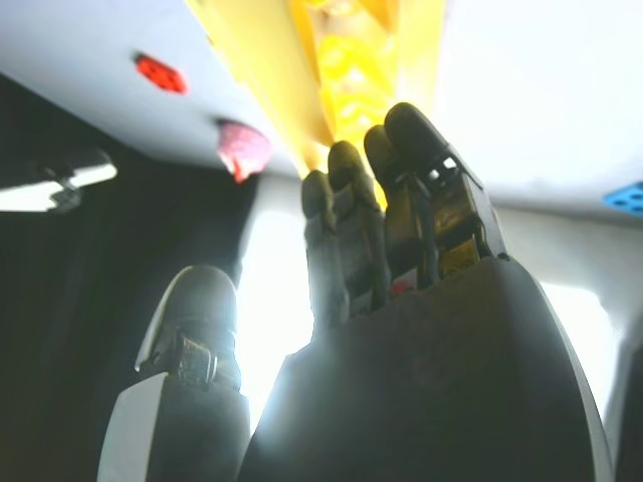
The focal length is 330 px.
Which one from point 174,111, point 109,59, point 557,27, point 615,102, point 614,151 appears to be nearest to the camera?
point 557,27

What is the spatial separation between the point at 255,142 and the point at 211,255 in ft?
0.83

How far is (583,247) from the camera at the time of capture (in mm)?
367

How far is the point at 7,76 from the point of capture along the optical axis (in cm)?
39.8

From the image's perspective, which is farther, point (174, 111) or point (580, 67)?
point (174, 111)

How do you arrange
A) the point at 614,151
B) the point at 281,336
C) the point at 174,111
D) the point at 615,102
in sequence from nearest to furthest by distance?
the point at 615,102, the point at 614,151, the point at 174,111, the point at 281,336

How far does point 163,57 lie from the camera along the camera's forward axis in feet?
0.94

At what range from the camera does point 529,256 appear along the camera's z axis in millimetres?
381

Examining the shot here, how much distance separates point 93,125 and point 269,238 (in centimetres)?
32.8

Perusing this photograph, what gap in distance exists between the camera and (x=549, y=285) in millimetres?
366

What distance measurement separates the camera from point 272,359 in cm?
50.1

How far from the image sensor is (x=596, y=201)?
336 mm

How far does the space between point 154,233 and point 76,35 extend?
346 mm

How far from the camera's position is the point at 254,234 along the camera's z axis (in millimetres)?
538

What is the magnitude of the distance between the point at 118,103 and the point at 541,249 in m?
0.55

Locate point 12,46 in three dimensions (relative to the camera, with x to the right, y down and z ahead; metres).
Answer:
(-0.341, -0.212, 0.324)

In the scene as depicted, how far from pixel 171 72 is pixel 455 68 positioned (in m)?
0.26

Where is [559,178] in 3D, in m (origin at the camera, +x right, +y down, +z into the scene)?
(0.214, -0.071, 0.318)

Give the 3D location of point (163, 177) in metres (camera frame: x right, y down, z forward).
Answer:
(-0.321, -0.132, 0.589)

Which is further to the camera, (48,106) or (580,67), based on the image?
(48,106)

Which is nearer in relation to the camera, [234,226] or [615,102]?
[615,102]

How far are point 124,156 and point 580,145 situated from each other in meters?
0.64

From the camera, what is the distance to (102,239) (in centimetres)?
54.3
